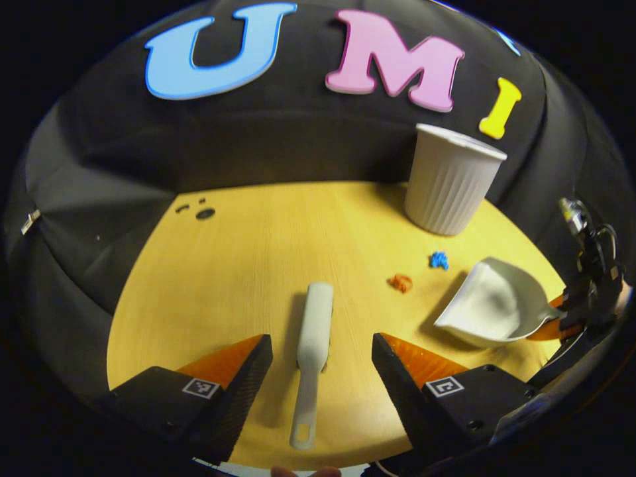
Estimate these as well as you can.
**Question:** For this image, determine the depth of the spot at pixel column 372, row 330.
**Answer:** 29 centimetres

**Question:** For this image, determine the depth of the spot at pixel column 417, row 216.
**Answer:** 49 centimetres

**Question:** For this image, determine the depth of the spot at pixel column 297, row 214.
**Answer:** 53 centimetres

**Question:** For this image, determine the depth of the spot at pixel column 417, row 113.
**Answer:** 50 centimetres

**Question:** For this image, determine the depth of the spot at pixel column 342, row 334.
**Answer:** 28 centimetres

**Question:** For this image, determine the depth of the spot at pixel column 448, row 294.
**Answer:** 34 centimetres

